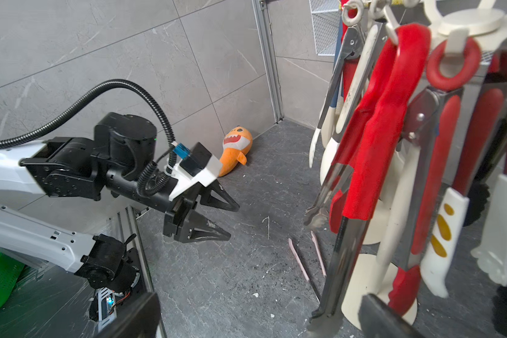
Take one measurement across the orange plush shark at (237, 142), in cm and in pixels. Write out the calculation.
True size ≈ 14.9 cm
Endpoints: (233, 168), (240, 126)
Apparent size = √((240 - 233)² + (168 - 126)²) = 43 px
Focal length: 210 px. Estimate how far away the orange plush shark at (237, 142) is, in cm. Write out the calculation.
Distance = focal length × true size / apparent size = 210 × 14.9 / 43 = 72.8 cm
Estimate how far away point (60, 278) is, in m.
0.603
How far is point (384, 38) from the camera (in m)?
0.217
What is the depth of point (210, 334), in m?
0.414
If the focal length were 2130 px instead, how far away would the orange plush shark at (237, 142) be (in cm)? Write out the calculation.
Distance = focal length × true size / apparent size = 2130 × 14.9 / 43 = 738.1 cm
